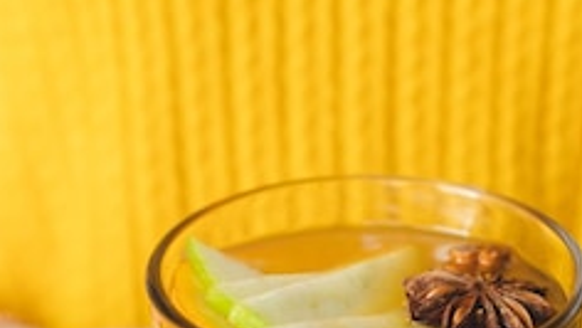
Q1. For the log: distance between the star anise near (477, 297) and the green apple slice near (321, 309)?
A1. 3.0 cm.

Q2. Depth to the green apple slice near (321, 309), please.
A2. 40.8 cm.

